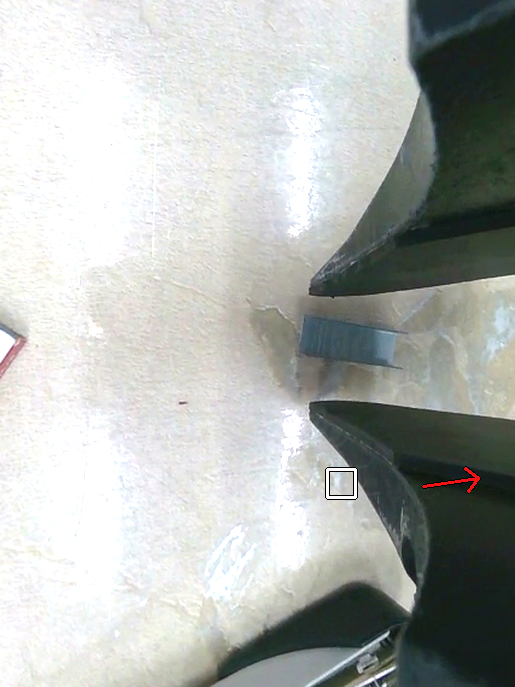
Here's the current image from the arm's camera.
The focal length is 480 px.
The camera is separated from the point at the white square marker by 165 mm.
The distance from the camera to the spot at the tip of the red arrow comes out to 67 mm.
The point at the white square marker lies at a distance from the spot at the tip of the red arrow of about 102 mm.
